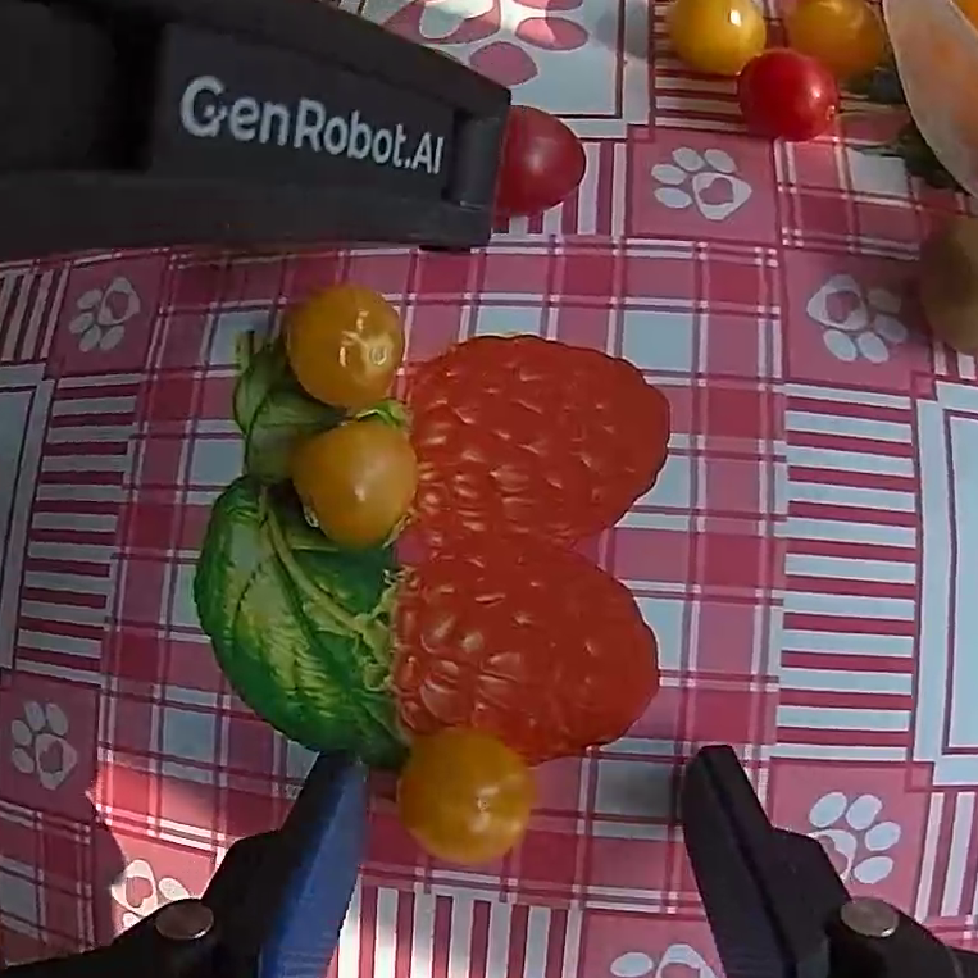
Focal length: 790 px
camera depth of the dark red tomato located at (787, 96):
5 inches
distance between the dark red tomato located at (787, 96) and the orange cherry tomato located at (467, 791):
5 inches
